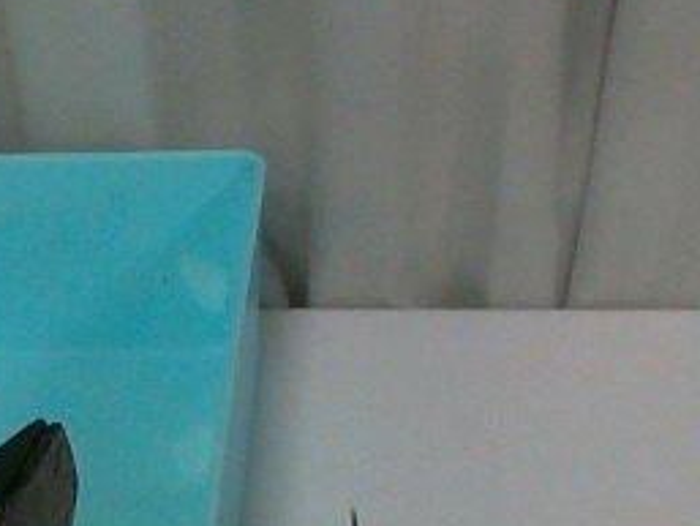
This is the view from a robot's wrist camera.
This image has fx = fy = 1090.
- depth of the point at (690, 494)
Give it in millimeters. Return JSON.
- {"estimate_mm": 438}
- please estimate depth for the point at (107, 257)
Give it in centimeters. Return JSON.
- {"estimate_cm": 47.8}
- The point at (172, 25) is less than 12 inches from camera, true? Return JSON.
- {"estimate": false}
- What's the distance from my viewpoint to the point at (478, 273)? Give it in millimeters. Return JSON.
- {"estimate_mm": 528}
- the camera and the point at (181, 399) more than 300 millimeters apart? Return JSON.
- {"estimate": true}
